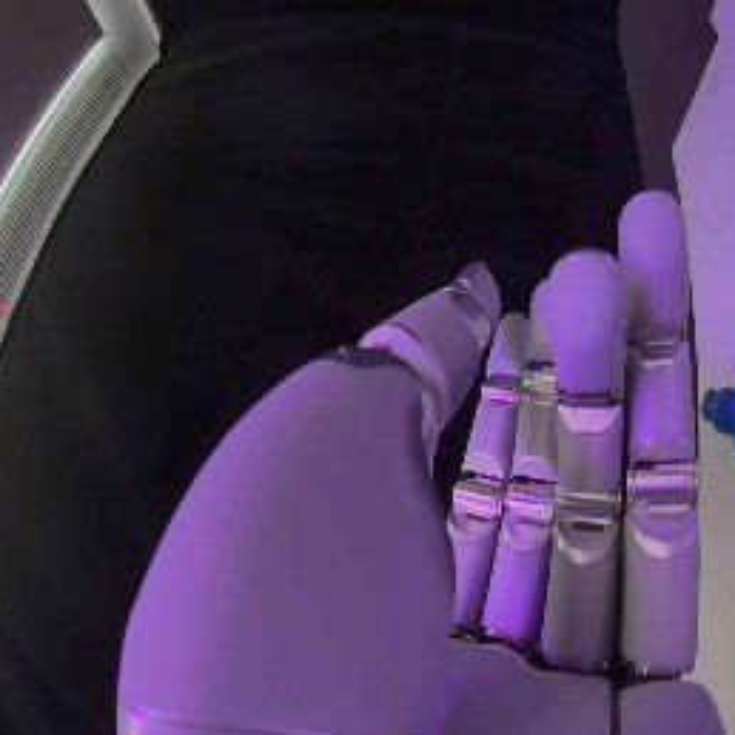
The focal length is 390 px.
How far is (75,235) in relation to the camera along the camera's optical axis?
1009 millimetres

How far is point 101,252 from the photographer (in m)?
0.93

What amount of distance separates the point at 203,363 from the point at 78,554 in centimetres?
42.8

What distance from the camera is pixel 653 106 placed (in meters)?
0.26

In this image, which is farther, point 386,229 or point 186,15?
point 186,15

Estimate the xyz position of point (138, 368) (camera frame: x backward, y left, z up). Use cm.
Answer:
(-74.3, 47.8, 0.6)

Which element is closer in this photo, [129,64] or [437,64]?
[437,64]

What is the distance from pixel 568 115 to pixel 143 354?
0.97m

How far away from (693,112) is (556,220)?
43.7 cm

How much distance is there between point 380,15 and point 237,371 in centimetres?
90.1

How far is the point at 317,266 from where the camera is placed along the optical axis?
0.70 metres

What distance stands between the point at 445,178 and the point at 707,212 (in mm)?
562

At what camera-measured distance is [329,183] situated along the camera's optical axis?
2.509 ft

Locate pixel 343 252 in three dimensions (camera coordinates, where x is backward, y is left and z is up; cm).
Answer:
(-69.6, 4.5, 16.6)

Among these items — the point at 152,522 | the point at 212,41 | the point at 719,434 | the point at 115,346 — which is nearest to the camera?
the point at 719,434

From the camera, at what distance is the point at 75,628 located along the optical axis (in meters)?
0.60

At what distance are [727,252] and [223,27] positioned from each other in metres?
1.61

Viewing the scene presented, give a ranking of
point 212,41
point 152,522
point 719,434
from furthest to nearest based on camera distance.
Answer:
point 212,41
point 152,522
point 719,434

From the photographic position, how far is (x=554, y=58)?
30.06 inches

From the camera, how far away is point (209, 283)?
76.1 centimetres

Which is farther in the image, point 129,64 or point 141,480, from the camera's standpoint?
point 129,64

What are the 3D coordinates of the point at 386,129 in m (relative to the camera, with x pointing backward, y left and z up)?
(-0.783, -0.033, 0.407)

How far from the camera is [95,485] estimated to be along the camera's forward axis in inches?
26.97
